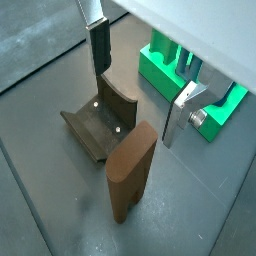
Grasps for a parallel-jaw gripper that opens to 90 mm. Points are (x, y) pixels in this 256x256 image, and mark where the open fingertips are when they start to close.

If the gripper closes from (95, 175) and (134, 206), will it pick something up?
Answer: Yes

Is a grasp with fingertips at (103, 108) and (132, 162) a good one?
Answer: No

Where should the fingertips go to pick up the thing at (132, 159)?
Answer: [[113, 142], [151, 189]]

